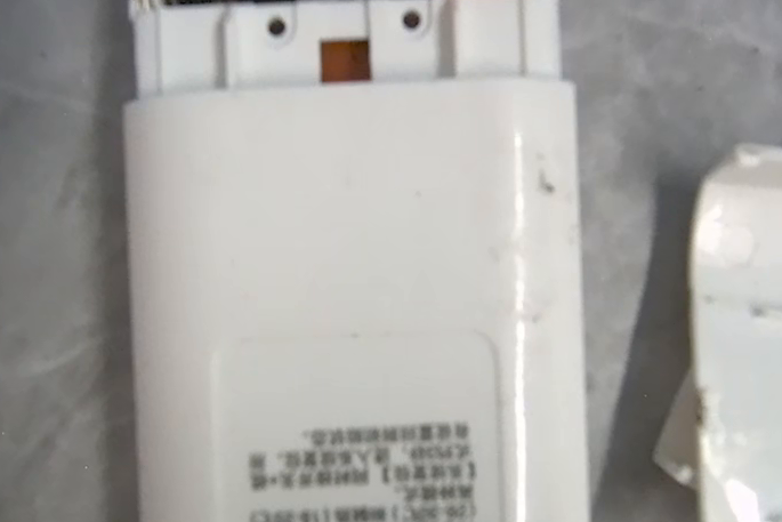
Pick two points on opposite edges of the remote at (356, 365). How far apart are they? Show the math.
Physical size: about 5.2 cm
Edge pixels: (134, 374), (583, 357)
Size in the image = sqrt((583 - 134)^2 + (374 - 357)^2) = 449 px
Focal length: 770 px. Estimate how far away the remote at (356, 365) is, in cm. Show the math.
Depth = focal length * physical size / size in the image = 770 * 5.2 / 449 = 8.9 cm
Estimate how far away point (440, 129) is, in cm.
8.6
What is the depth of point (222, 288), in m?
0.09
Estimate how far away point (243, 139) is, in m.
0.09
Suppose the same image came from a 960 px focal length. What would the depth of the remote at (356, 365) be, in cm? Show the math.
Depth = focal length * physical size / size in the image = 960 * 5.2 / 449 = 11.1 cm
